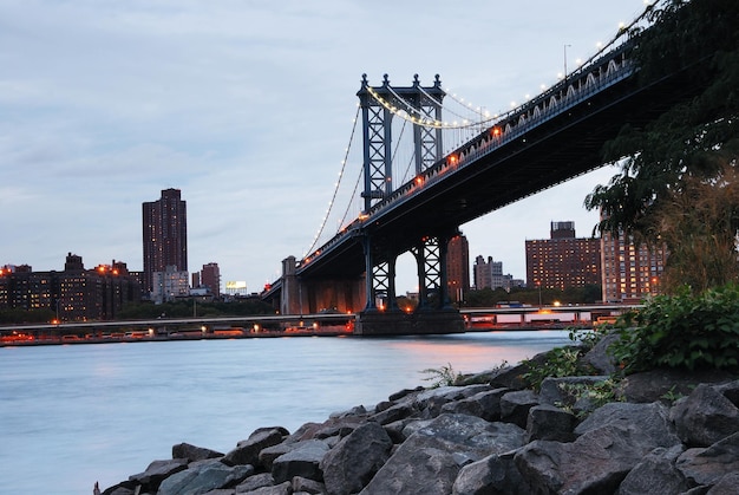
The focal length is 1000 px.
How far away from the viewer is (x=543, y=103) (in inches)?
1825

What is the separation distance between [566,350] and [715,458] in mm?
3596

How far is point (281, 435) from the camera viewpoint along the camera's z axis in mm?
11875

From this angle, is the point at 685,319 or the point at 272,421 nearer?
the point at 685,319

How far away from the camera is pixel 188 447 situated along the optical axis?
11.9 metres

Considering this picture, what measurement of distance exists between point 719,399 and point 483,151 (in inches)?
1826

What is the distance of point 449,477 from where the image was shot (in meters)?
7.09

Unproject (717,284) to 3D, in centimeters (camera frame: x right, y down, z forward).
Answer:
(389, 41, 1115)

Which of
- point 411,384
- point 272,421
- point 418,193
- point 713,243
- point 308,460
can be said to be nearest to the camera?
point 308,460

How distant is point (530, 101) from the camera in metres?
48.2

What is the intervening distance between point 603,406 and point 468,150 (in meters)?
49.6

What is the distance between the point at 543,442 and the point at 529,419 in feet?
3.06

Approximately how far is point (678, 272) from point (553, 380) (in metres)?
3.67

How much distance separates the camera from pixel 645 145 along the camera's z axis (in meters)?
25.6

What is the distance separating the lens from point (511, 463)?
6.71 m

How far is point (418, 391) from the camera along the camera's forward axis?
12.1 metres

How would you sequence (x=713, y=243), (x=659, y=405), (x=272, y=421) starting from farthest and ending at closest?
1. (x=272, y=421)
2. (x=713, y=243)
3. (x=659, y=405)

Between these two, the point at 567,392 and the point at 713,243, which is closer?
the point at 567,392

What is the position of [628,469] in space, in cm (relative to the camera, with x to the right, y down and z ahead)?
(163, 140, 627)

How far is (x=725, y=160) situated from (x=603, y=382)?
12858mm

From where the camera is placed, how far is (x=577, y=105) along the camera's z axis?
41.8m

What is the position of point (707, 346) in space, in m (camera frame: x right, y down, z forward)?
(2.57, 0.75, 7.56)

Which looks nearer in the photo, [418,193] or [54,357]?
[418,193]
